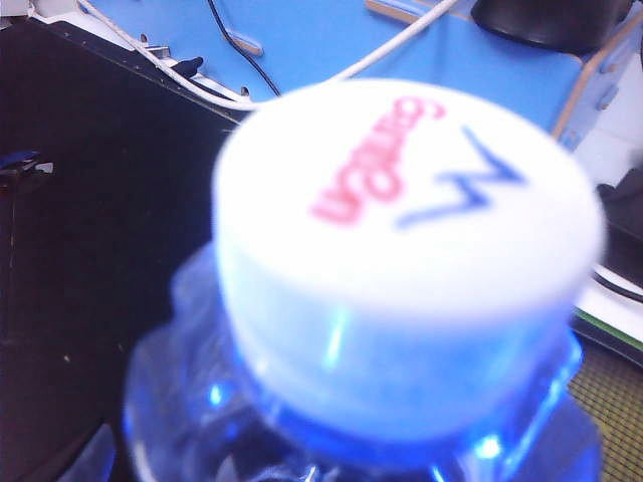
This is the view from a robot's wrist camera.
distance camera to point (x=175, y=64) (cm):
39.1
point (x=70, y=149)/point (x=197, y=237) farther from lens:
point (x=70, y=149)
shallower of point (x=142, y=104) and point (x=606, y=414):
point (x=606, y=414)
